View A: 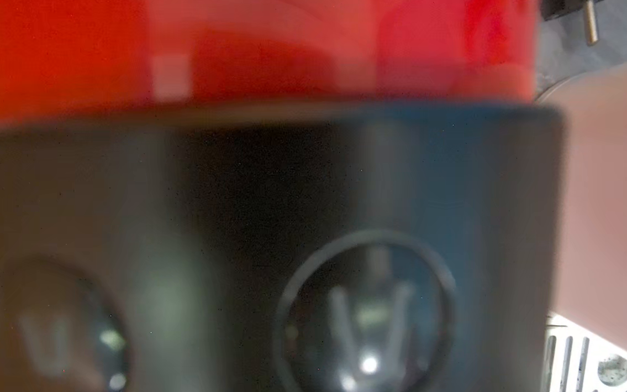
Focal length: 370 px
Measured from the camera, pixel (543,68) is 23 centimetres away.
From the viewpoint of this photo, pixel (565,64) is 23 centimetres away.
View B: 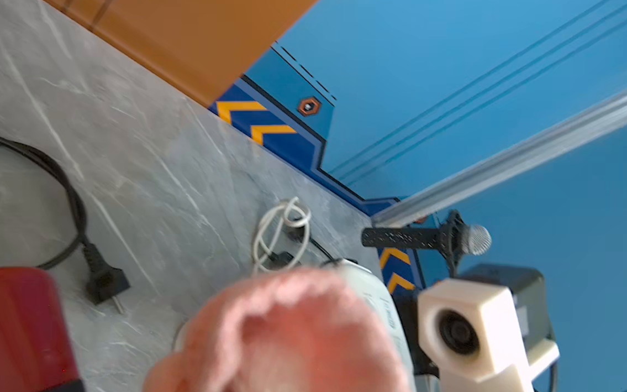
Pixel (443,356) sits 15 centimetres from the camera.
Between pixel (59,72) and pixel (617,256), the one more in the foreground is pixel (59,72).
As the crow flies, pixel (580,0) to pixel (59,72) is 75 centimetres.
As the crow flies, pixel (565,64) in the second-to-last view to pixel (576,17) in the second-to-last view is 2 centimetres.
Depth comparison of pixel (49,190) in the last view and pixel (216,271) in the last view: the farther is pixel (216,271) in the last view.
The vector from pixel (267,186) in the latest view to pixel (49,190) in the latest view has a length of 37 centimetres.
